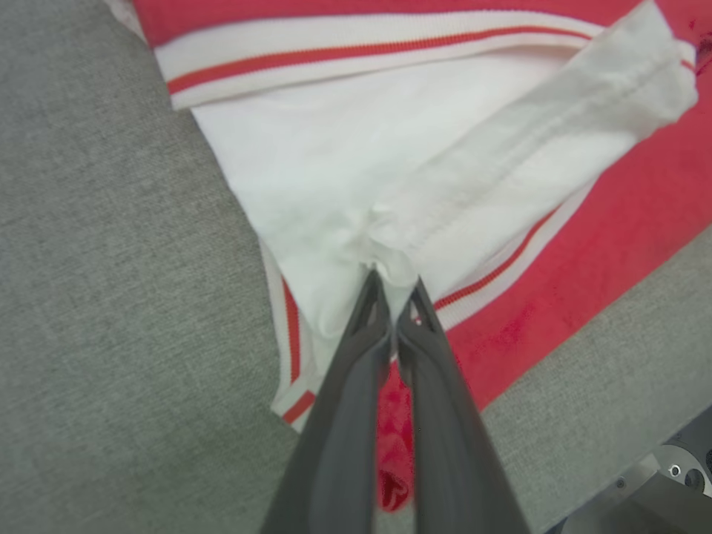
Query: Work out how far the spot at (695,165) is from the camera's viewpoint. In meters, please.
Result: 0.128m
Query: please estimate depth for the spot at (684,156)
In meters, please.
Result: 0.127m
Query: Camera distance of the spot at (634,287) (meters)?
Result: 0.133m
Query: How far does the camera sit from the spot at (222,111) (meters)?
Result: 0.112m
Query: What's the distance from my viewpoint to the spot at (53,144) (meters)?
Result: 0.114m
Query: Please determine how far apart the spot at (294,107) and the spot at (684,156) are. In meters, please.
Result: 0.148m
